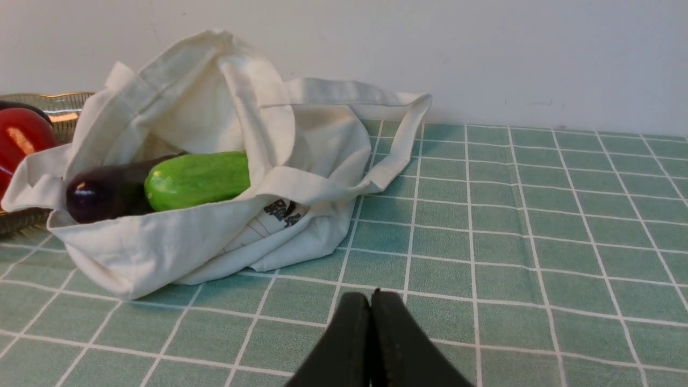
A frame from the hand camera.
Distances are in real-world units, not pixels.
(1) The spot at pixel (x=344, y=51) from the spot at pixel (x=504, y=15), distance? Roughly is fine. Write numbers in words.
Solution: Sixteen centimetres.
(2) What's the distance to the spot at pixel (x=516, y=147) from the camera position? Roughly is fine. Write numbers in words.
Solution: Forty-seven centimetres.
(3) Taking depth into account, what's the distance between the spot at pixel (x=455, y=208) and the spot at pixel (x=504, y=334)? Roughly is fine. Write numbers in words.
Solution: Twenty-eight centimetres.
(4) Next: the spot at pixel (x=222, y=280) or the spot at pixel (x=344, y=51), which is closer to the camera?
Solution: The spot at pixel (x=222, y=280).
